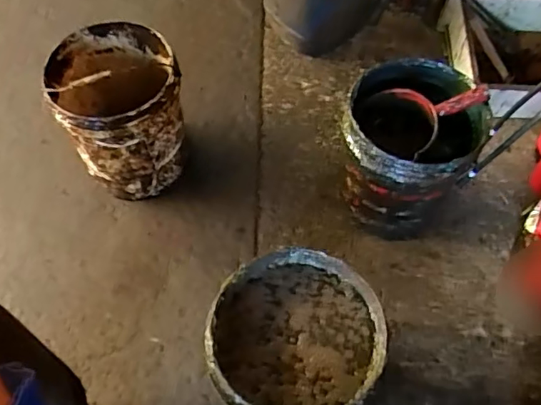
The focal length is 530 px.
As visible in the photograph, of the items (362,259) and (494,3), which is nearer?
(362,259)

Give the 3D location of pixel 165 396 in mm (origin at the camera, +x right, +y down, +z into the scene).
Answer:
(-241, 443, 1222)

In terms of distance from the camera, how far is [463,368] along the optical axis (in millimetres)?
1270

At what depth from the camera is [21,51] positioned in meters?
1.889

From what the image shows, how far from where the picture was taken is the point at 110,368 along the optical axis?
124.9cm

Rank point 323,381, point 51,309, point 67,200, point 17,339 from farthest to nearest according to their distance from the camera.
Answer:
point 67,200, point 51,309, point 323,381, point 17,339

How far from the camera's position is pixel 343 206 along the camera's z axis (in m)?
1.471

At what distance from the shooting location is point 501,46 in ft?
5.748

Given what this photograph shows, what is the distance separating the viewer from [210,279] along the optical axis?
1375 mm

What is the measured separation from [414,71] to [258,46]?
0.705 metres

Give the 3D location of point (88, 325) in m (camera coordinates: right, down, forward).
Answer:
(-0.441, 0.299, 1.298)

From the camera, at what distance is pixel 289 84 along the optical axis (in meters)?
1.750

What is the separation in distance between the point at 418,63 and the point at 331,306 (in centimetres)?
61.3

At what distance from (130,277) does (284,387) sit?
62.2 cm

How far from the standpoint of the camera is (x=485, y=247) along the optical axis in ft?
4.744

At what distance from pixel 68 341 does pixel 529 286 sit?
46.50 inches

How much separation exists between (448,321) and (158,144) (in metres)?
0.846

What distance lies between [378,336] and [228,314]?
0.891 ft

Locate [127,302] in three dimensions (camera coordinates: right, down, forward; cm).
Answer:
(-35.7, 25.0, 133.2)

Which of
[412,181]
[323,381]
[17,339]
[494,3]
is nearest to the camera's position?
[17,339]

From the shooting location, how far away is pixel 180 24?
184.3cm

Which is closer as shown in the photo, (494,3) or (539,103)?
(539,103)
